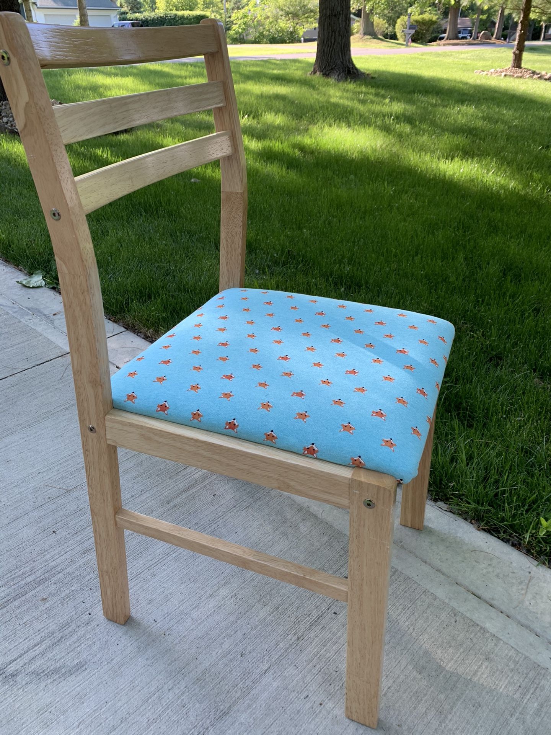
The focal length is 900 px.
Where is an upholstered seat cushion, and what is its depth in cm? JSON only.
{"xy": [297, 376], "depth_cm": 123.6}
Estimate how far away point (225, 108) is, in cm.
146.0
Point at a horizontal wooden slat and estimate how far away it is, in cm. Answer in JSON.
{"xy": [231, 457], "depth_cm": 116.8}
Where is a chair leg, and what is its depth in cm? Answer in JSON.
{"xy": [367, 590], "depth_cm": 116.9}
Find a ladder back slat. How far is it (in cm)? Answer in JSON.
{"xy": [118, 45], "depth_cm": 116.4}
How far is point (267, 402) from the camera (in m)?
1.19
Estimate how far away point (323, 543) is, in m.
1.57
